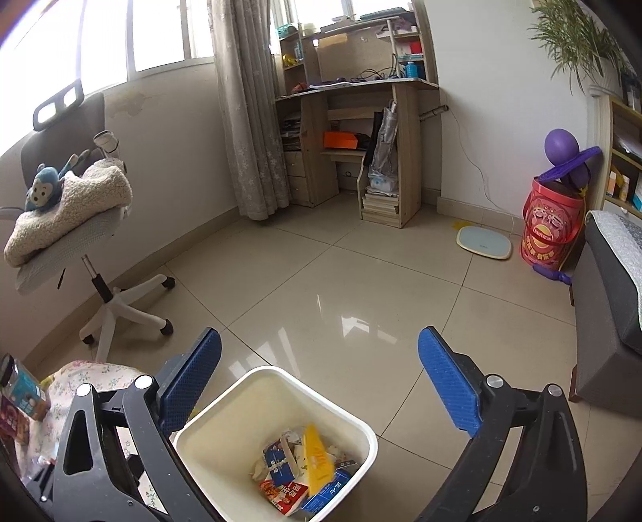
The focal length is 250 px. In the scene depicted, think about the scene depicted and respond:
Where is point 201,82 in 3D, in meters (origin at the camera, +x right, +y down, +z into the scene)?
(-0.698, -1.046, 1.031)

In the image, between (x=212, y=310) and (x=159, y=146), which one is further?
(x=159, y=146)

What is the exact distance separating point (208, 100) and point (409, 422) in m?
1.710

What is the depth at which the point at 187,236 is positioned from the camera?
4.261 feet

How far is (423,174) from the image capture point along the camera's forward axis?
4.109 feet

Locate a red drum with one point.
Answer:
(552,229)

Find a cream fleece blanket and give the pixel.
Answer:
[68, 209]

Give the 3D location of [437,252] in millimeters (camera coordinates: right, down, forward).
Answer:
(488, -43, 966)

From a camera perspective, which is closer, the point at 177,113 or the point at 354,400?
the point at 354,400

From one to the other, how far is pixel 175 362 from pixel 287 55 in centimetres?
192.6

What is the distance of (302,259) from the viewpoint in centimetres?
105.9

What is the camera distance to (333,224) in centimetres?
129.5

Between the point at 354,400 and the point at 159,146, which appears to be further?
the point at 159,146

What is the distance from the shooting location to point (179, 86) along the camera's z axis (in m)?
0.942

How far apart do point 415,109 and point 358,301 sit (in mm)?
966

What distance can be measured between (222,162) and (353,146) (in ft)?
2.591

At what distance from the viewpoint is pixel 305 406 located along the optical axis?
0.347 meters

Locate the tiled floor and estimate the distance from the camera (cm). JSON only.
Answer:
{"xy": [361, 281], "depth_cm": 89.2}

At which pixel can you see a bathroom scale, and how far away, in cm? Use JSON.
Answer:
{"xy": [486, 241], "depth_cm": 95.2}

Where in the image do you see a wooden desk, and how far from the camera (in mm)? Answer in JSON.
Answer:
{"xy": [357, 149], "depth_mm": 1312}

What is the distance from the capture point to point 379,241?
1.099m

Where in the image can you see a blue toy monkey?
(42, 187)

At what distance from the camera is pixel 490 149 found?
2.875 ft
